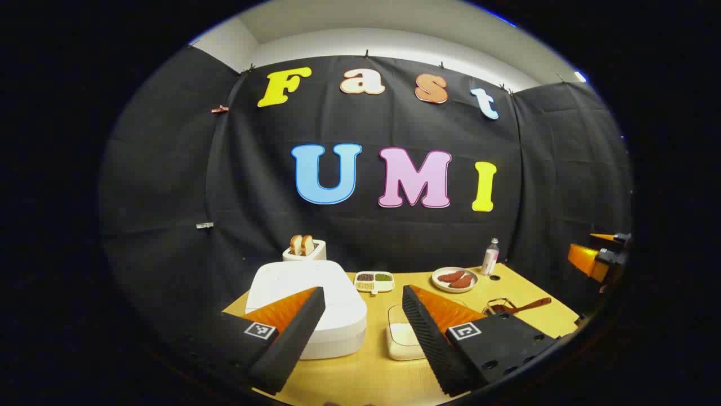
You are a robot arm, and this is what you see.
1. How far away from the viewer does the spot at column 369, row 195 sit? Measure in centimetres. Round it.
82 cm
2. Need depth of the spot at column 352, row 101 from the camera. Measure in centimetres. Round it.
77 cm
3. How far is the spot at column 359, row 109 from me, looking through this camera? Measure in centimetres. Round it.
77 cm
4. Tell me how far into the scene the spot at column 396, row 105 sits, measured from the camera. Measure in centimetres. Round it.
75 cm
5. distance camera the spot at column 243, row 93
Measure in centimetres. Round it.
71 cm
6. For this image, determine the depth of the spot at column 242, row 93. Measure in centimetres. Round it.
71 cm
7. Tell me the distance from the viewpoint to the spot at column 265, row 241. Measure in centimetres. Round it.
83 cm
